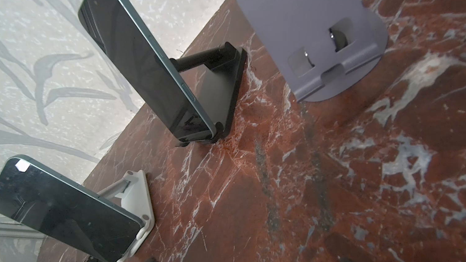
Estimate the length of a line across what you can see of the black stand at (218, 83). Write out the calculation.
True span ≈ 8.8 cm
Opposite edges: (206, 50), (232, 121)
Span in pixels = √((232 − 206)² + (121 − 50)²) = 76 px
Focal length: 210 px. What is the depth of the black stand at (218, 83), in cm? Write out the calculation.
Distance = focal length × true span ÷ span in pixels = 210 × 8.8 ÷ 76 = 24.3 cm
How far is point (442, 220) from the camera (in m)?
0.105
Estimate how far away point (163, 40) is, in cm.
42.2
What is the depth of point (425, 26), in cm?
14.1
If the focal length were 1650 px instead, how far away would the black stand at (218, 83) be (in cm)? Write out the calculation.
Distance = focal length × true span ÷ span in pixels = 1650 × 8.8 ÷ 76 = 191.1 cm
